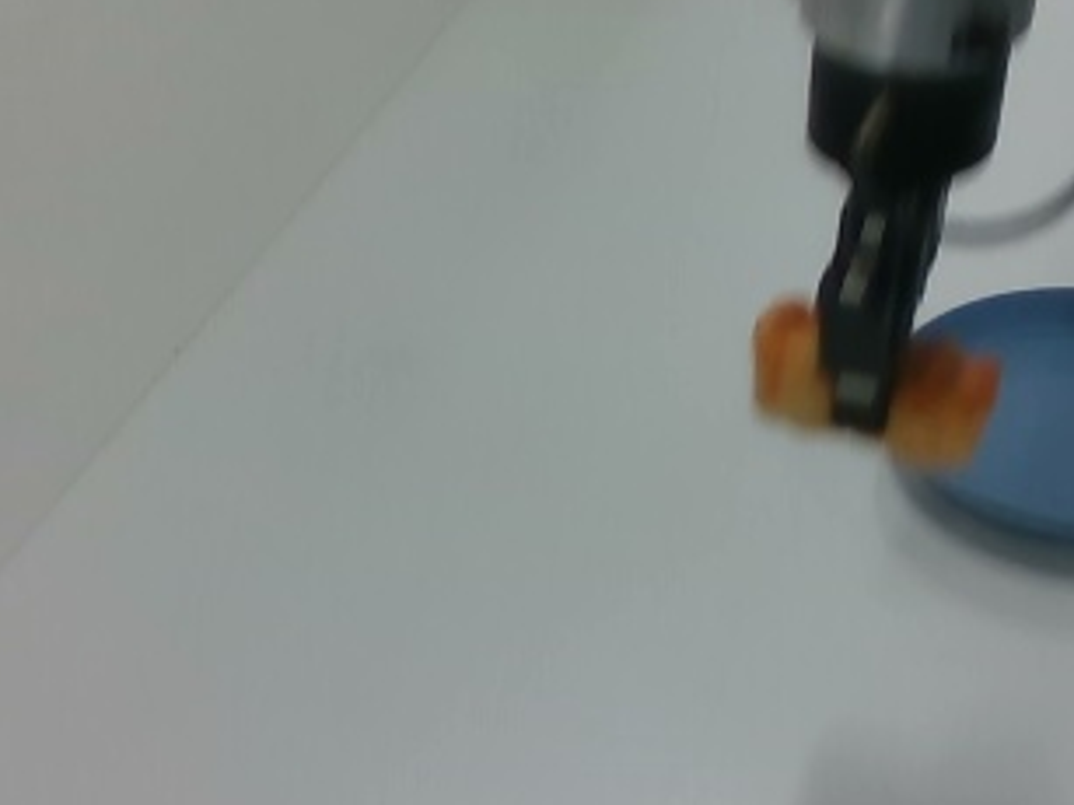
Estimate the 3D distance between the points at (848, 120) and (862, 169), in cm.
2.0
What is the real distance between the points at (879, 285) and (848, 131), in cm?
6.0
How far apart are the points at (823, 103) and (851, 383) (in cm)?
12.8
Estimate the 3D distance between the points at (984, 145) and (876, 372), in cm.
10.0
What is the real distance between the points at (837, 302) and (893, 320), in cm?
4.8
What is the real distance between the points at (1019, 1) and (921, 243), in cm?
11.0
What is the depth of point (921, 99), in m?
0.798
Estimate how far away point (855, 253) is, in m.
0.831
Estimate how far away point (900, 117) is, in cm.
80.5
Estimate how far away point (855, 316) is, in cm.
83.3
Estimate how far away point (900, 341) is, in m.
0.930
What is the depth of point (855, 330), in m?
0.841
